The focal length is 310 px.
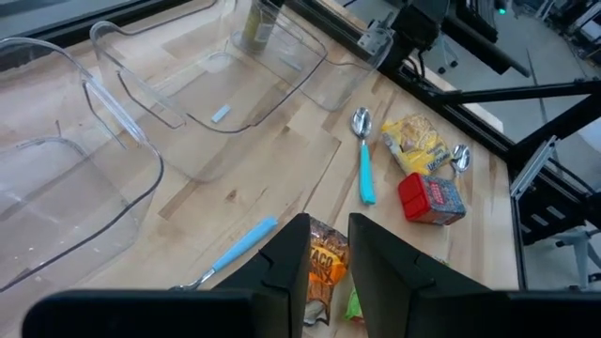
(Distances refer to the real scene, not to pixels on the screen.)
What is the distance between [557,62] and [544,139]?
5.379 m

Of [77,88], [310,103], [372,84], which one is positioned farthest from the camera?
[372,84]

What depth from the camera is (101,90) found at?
24.4 centimetres

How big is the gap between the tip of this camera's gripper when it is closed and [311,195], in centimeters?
30.0

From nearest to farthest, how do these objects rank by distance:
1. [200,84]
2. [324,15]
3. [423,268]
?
[423,268]
[200,84]
[324,15]

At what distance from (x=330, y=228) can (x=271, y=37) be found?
0.393 m

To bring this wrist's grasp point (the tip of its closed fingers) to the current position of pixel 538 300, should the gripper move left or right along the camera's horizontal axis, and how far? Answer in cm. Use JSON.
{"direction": "right", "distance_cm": 1.7}

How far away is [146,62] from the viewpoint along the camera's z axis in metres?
0.416

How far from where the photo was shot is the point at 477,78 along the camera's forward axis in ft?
10.585

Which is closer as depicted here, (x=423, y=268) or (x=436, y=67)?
(x=423, y=268)

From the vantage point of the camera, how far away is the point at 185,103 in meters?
0.405

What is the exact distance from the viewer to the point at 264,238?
346 millimetres

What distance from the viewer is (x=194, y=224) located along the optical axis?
1.055ft

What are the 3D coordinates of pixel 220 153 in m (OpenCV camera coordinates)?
(-0.105, -0.023, 0.385)

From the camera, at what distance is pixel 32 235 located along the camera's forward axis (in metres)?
0.258

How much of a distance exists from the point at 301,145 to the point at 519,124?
319.5 centimetres

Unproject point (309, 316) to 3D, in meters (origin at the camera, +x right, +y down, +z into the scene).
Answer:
(0.006, 0.148, 0.308)

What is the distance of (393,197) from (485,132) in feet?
1.258

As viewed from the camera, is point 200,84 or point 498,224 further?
point 498,224

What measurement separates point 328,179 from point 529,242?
2.286ft

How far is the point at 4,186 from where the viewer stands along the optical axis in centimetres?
26.8

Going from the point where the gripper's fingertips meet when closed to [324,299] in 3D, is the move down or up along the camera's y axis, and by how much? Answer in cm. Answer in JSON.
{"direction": "down", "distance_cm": 11.6}

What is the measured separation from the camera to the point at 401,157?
19.91 inches

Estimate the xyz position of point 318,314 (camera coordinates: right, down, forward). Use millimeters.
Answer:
(16, 147, 313)

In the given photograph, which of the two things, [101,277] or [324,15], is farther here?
[324,15]

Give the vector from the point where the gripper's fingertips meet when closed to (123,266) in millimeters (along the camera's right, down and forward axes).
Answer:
(-173, 66, 164)

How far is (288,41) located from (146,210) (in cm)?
43.2
